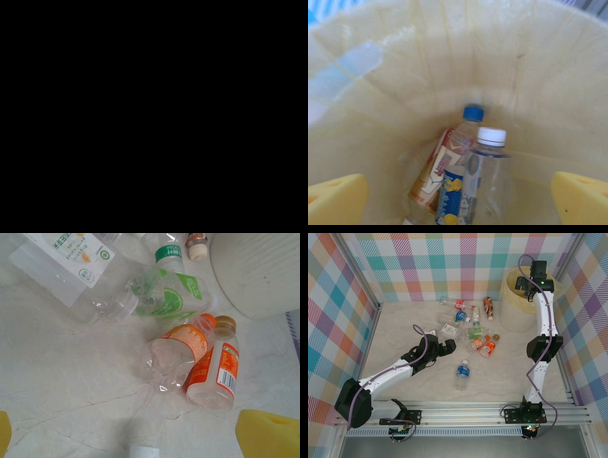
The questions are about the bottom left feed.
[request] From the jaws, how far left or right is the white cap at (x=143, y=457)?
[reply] right 0.021 m
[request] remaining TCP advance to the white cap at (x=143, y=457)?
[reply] 0.073 m
